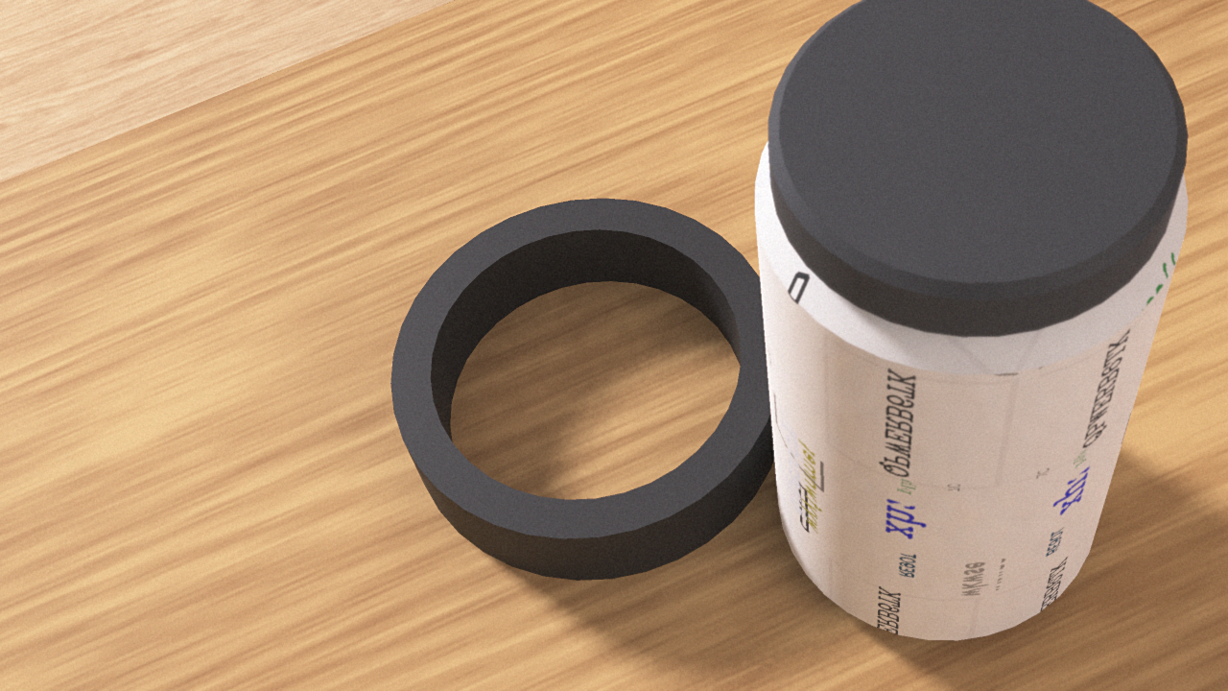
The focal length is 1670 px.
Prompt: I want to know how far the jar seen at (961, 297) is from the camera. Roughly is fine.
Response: 262 mm.

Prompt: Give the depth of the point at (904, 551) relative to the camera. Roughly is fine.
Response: 339 mm.

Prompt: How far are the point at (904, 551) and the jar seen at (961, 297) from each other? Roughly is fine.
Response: 92 mm.

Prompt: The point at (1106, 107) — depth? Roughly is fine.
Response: 275 mm.

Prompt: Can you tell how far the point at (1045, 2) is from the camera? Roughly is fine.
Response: 288 mm.

